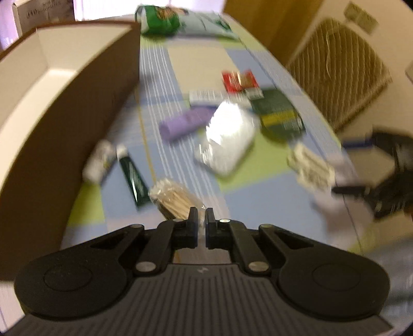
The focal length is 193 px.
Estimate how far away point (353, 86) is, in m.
0.56
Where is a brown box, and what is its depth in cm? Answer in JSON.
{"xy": [64, 124], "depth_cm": 14.2}
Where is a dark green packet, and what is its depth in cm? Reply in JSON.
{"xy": [280, 116], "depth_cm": 29.4}
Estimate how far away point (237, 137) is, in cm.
23.6
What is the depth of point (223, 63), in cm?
38.8
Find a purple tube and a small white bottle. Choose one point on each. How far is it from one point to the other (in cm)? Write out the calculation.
Purple tube: at (186, 123), depth: about 25.2 cm
Small white bottle: at (99, 161), depth: about 20.1 cm
Offset across the image: about 11.0 cm
Depth offset = 25.2 - 20.1 = 5.1 cm
Straight-line distance = sqrt(offset across the image^2 + depth offset^2) = sqrt(11.0^2 + 5.1^2) = 12.1 cm
